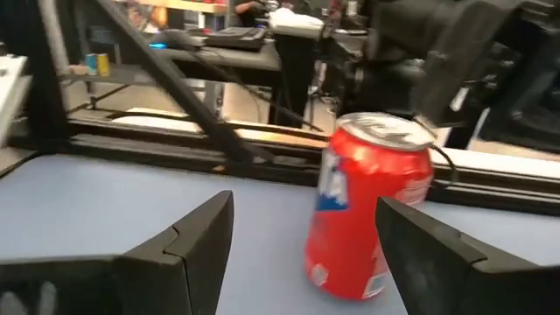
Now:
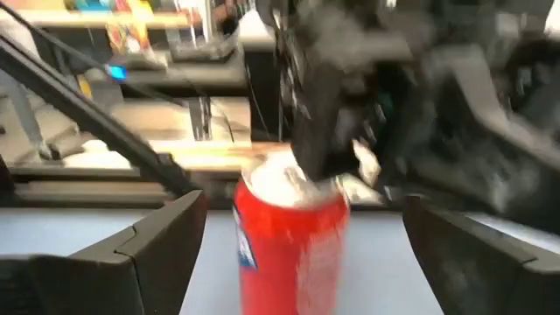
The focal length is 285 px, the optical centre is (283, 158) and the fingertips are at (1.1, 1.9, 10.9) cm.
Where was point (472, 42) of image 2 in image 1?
out of view
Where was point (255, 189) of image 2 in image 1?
[358, 134]
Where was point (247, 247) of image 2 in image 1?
[339, 188]
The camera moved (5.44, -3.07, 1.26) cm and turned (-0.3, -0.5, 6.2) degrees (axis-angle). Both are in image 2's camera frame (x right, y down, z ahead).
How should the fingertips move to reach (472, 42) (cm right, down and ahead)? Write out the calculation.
Match in image 1: out of view, so can't triangulate
Depth ≈ 9.5 cm
Right of the camera = (x - centre x) · depth / focal length = (472 - 283) · 9.5 / 285 = 6.3 cm
Down from the camera = (y - centre y) · depth / focal length = (42 - 158) · 9.5 / 285 = -3.9 cm
From the fingertips = (right, down, depth) - fingertips = (6.3, -3.9, 9.5) - (1.1, 1.9, 10.9) = (5.2, -5.8, -1.4) cm
If I closed now, would that point be between the fingertips? no
